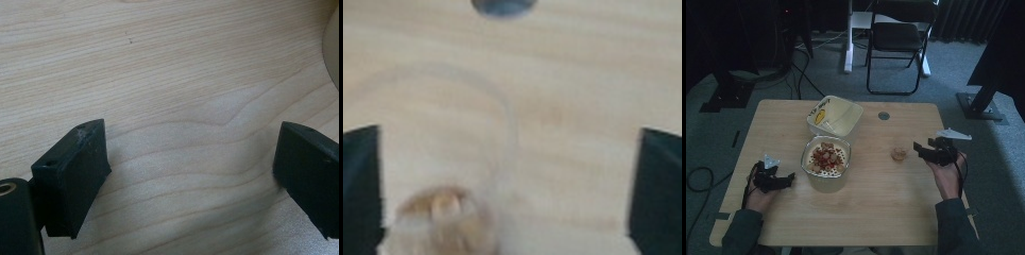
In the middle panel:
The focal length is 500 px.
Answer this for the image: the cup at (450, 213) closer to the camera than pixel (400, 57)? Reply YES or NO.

YES.

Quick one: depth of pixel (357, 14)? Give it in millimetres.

368

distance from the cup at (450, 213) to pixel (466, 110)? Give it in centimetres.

8.4

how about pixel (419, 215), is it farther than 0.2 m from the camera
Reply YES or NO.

YES.

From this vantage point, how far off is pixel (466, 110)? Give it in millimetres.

303

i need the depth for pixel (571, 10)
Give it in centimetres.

36.1

